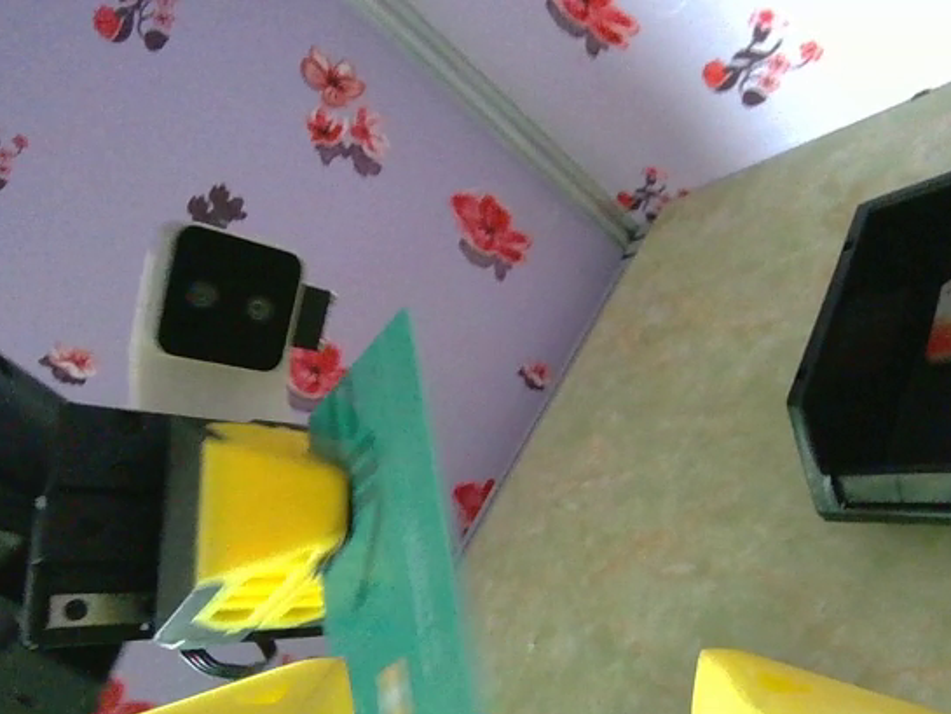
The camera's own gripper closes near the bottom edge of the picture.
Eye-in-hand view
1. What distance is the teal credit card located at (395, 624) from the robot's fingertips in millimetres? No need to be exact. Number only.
46
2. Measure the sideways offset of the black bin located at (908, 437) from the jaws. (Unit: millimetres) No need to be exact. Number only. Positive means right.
213
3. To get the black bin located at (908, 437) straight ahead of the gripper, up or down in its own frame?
down
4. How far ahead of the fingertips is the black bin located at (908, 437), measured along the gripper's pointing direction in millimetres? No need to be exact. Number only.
259
